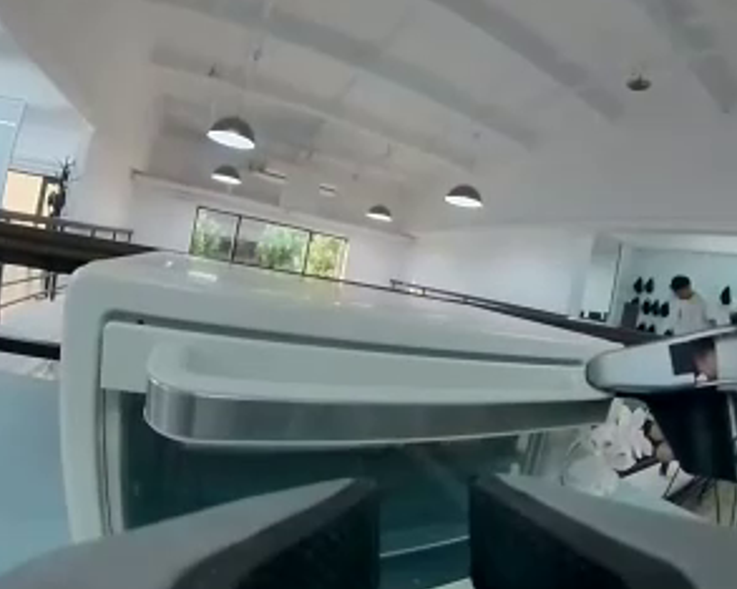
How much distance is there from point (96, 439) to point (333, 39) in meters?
4.690

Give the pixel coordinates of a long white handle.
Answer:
(381, 406)

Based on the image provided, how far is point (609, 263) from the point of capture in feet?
17.212

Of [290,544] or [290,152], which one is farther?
[290,152]

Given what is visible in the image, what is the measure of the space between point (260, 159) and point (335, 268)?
2.153 metres

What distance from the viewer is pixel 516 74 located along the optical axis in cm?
374.1

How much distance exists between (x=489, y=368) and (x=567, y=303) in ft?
18.004

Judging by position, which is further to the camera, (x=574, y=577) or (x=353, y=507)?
(x=353, y=507)

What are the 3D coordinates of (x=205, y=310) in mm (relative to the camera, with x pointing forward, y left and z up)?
(174, 77, -7)

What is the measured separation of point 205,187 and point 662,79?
625.6 centimetres

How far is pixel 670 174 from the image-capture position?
135.64 inches

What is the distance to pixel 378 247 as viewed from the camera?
20.817 feet

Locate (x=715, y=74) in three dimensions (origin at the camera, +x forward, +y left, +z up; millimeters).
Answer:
(2454, -3291, 2215)

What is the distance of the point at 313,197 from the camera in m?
6.275

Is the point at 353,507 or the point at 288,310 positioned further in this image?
the point at 288,310

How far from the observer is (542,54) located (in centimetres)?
331.3

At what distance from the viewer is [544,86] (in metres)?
3.808

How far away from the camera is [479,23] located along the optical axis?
10.393 ft
